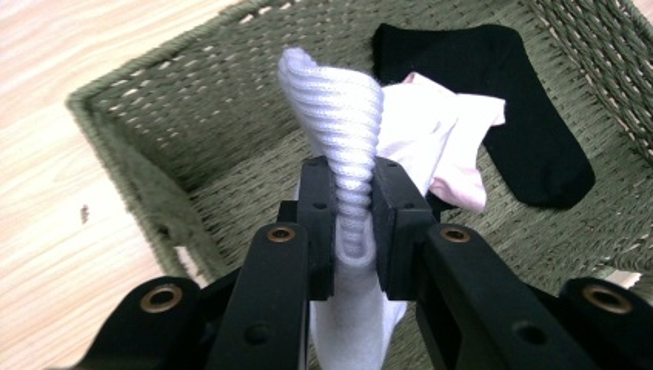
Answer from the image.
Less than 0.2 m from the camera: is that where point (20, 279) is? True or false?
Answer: False
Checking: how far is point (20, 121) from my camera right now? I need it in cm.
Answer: The range from the camera to point (20, 121) is 28.8 cm.
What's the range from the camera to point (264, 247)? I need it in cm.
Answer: From the lens, point (264, 247) is about 7.1 cm away.
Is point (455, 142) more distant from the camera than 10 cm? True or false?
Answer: True
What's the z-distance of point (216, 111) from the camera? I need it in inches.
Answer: In this image, the depth of point (216, 111) is roughly 10.6 in.
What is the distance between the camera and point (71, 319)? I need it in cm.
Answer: Point (71, 319) appears at a camera distance of 26.3 cm.
